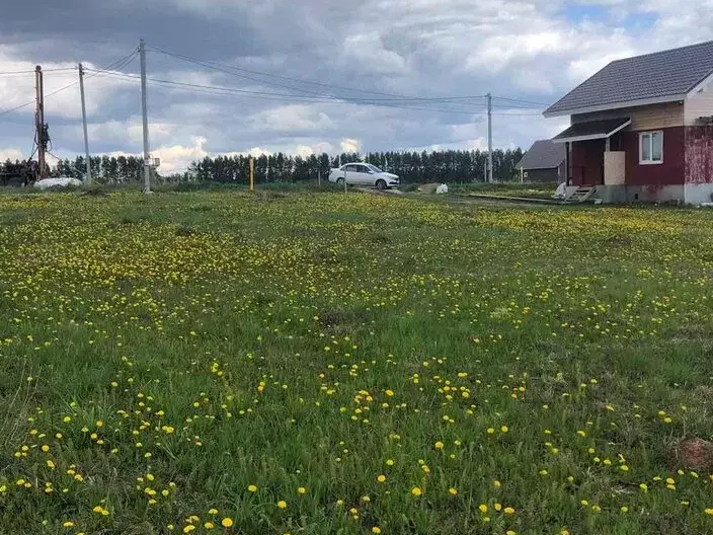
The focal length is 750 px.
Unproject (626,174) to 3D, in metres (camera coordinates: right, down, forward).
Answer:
(13.10, -4.50, 36.05)

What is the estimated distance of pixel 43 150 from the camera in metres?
56.1

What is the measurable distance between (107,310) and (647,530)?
6879 millimetres

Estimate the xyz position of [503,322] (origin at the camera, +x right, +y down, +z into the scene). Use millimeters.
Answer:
(1752, 655, 8866)

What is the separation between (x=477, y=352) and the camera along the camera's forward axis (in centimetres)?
773

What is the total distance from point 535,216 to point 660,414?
20.3 meters

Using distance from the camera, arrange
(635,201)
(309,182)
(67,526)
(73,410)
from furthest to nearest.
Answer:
(309,182) > (635,201) > (73,410) > (67,526)

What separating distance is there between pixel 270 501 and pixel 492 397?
100 inches

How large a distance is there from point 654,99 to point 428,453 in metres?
32.1

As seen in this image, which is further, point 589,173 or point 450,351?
point 589,173

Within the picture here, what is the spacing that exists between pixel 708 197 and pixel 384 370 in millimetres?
31442

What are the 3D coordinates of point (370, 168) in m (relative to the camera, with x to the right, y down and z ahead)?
(1.03, -7.36, 55.58)

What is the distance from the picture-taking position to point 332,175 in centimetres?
5540

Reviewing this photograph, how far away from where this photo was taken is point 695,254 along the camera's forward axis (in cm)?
1523

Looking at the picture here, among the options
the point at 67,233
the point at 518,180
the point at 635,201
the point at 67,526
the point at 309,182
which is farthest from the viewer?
the point at 518,180

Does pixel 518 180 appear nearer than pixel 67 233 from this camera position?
No

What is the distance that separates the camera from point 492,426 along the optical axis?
588cm

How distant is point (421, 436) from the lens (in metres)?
5.64

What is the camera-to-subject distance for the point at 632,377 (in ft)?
23.4

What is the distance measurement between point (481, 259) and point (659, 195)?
2366 cm

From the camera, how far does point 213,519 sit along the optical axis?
4519 millimetres

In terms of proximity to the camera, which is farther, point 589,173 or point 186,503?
point 589,173

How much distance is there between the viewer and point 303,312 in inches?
367
